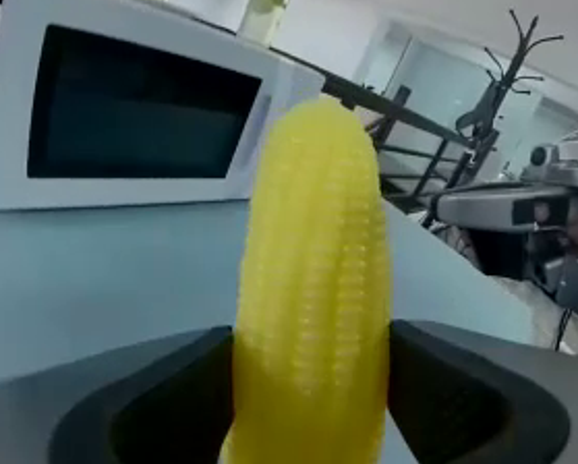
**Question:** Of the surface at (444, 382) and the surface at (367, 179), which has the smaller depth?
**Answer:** surface at (444, 382)

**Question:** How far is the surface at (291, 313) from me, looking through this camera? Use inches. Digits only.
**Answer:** 3.7

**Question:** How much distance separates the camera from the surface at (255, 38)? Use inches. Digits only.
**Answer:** 18.9

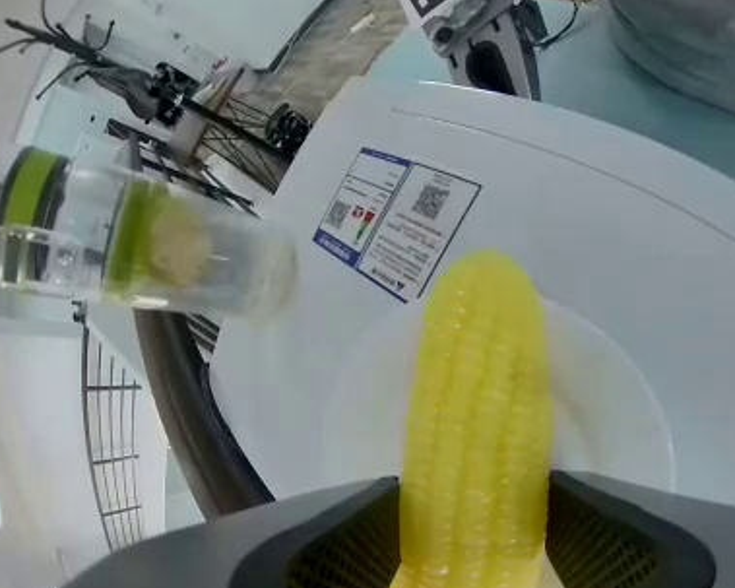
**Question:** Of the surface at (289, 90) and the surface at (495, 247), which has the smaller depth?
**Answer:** surface at (495, 247)

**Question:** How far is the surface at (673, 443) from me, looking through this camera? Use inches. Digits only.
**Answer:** 2.3

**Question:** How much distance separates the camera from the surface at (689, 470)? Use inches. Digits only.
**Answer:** 2.0

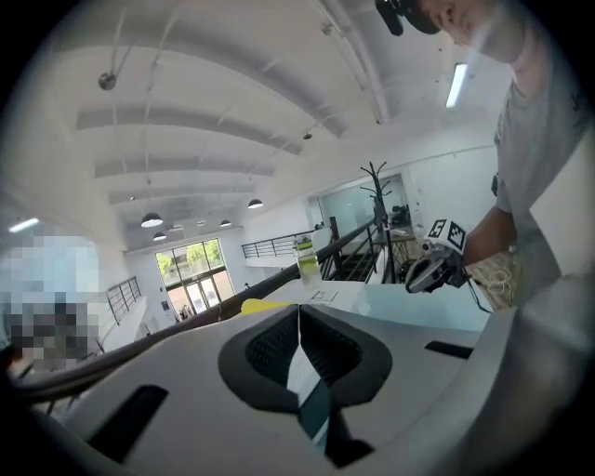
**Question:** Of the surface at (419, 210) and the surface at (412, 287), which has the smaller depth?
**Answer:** surface at (412, 287)

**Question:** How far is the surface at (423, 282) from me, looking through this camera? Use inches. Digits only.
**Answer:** 9.2

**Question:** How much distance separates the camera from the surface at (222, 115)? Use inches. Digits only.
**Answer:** 82.4

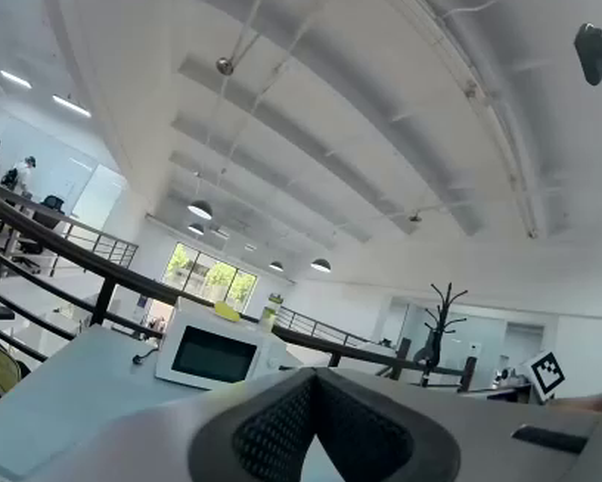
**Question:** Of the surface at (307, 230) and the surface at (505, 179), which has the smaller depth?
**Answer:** surface at (505, 179)

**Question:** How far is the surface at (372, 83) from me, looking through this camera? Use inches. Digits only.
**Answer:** 88.9

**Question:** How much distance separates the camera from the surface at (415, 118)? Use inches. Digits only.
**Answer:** 95.9

